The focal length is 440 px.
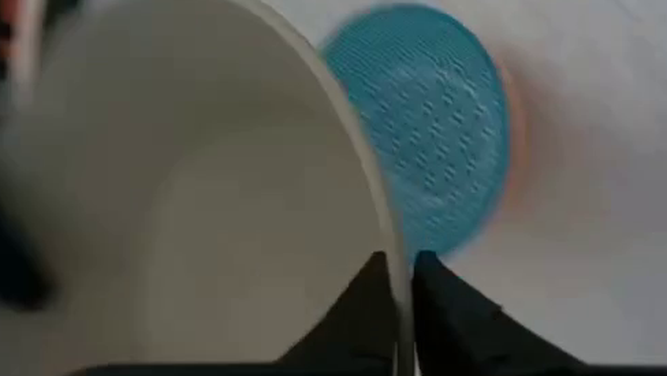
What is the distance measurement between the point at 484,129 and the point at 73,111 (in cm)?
15.2

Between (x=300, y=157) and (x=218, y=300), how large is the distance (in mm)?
61

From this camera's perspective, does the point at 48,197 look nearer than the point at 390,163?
Yes

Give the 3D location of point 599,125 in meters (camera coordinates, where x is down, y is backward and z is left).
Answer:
(-0.030, -0.200, -0.127)

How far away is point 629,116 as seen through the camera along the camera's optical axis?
0.626 feet

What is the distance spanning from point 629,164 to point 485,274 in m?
0.10

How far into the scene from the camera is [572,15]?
205 millimetres

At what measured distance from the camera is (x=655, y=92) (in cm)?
18.3

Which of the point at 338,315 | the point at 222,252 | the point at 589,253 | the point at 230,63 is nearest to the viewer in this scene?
the point at 338,315

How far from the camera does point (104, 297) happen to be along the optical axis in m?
0.17

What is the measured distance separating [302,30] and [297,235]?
0.756 ft

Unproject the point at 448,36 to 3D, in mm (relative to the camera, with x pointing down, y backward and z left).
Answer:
(-65, -187, -50)

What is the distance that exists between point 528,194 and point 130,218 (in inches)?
7.37

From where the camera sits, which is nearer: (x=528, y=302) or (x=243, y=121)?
(x=243, y=121)

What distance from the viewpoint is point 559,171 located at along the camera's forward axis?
0.702 ft

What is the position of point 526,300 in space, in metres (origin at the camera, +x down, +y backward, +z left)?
(0.061, -0.231, -0.106)

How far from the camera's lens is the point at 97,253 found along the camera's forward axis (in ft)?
0.57

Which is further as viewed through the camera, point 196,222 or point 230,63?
point 196,222

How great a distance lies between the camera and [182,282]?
6.57 inches

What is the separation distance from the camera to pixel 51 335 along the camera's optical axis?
0.546 feet

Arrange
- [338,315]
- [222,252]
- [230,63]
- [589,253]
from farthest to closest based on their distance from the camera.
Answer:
[589,253] > [222,252] > [230,63] > [338,315]

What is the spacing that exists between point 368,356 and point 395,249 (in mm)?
30

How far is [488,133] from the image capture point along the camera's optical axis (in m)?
0.18
